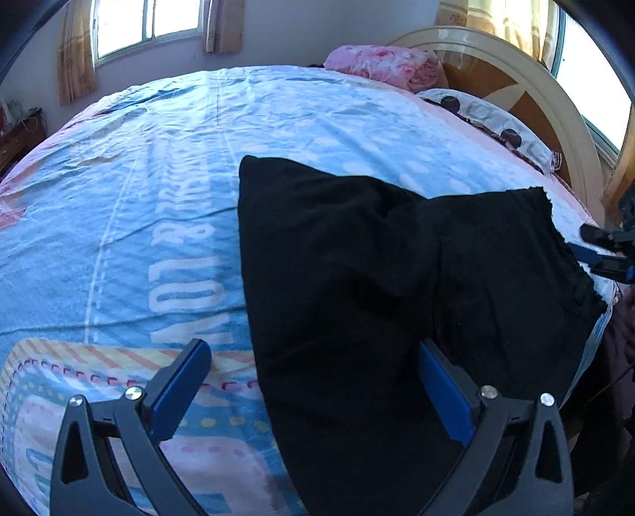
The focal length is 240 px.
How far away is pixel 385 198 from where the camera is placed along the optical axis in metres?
0.14

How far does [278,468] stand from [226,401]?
0.137ft

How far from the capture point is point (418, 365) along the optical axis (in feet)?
0.32

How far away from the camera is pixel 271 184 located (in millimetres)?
145

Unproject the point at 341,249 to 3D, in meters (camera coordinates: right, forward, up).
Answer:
(0.015, 0.114, 0.011)

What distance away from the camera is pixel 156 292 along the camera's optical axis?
12.4 cm

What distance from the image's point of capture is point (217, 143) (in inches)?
9.73

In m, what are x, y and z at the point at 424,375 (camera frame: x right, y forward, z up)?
(0.050, 0.092, -0.046)

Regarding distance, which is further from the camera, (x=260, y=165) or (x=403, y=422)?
(x=260, y=165)

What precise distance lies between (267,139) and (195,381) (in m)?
0.27

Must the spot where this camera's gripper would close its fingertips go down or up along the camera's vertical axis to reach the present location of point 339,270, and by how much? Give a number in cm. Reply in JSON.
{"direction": "up", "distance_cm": 3.5}

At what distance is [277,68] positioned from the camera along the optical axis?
863 mm

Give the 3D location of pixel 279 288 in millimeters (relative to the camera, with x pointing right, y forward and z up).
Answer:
(-14, 111, -8)

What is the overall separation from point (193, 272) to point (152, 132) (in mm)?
304

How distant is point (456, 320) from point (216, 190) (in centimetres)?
19.9

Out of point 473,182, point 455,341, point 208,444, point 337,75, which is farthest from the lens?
point 337,75

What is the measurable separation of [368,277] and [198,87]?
707 mm

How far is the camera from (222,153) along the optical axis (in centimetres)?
23.2

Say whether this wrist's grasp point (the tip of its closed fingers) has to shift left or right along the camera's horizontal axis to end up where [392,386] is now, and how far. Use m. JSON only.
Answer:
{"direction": "right", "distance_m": 0.037}

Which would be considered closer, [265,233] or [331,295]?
[331,295]

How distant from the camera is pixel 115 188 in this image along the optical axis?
18.2 cm

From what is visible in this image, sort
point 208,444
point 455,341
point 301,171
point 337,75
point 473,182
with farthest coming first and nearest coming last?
1. point 337,75
2. point 473,182
3. point 301,171
4. point 455,341
5. point 208,444

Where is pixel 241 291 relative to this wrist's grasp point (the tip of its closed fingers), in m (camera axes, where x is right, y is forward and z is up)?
(-0.039, 0.004, 0.023)

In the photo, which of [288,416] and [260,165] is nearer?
[288,416]

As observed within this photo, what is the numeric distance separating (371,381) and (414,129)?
464 mm

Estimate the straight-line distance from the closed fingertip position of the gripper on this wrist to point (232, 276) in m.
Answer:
0.06

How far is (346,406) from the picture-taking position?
91 mm
